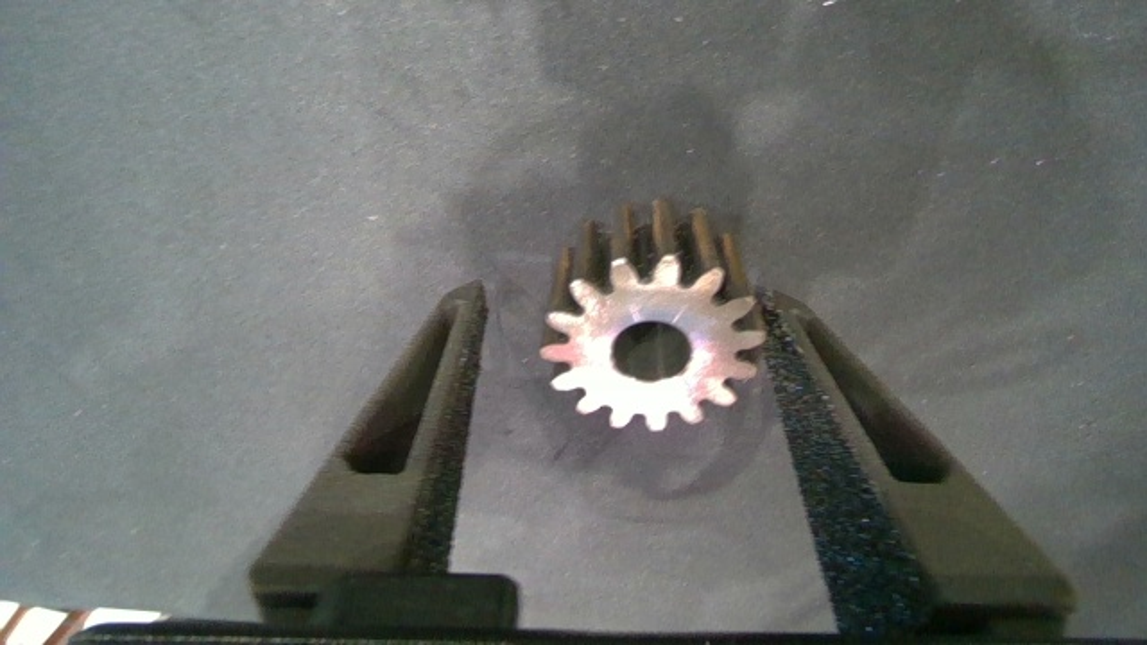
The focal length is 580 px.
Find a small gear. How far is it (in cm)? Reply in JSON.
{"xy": [658, 301], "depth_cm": 10.3}
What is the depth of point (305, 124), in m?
0.113
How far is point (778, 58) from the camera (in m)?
0.102
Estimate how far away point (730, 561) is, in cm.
19.0
